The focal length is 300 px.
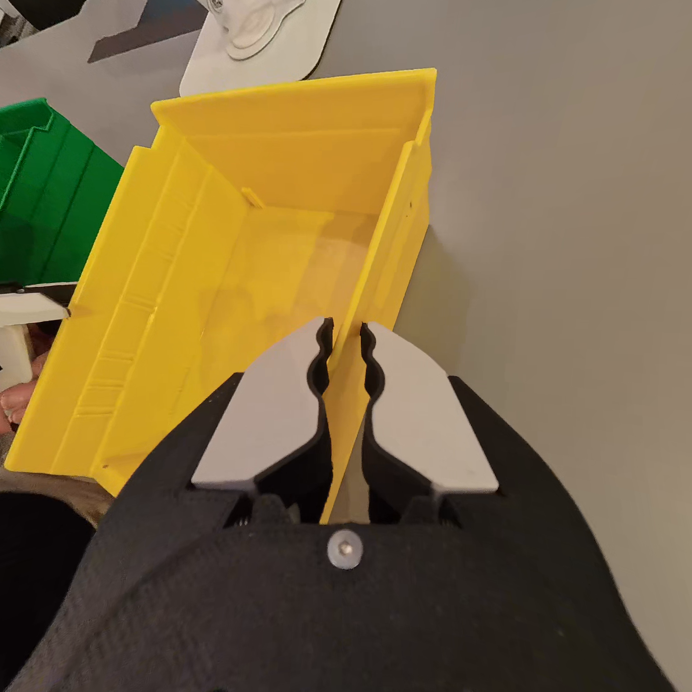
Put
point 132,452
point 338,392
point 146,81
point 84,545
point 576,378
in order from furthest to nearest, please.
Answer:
point 146,81 > point 84,545 > point 132,452 > point 576,378 > point 338,392

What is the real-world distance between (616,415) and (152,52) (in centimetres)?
73.6

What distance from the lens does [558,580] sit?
50 millimetres

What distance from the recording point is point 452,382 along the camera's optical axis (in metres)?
0.09

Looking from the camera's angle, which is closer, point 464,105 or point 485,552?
point 485,552

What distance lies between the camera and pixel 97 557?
5.1 centimetres

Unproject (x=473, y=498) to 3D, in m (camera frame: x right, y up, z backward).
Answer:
(0.026, -0.032, -0.061)

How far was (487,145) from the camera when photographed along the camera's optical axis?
0.22 m

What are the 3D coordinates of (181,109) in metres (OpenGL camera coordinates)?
(-0.115, 0.165, -0.207)

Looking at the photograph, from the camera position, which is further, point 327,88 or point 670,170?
point 670,170

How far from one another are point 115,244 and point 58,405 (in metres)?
0.12

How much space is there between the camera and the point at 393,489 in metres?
0.07

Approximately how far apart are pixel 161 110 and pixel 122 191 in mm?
66

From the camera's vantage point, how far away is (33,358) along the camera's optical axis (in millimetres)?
227

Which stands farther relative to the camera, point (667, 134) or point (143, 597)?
point (667, 134)

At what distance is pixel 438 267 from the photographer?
0.720 ft

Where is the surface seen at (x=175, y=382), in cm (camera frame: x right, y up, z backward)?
(-16.1, -3.5, -27.9)

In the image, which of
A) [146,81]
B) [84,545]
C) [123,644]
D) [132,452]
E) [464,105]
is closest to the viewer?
[123,644]

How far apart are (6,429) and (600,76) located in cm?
53.3

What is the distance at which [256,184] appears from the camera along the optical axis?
0.863 ft

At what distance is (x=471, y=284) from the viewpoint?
0.21 m

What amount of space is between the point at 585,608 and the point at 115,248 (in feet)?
0.96

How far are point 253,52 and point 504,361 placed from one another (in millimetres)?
441
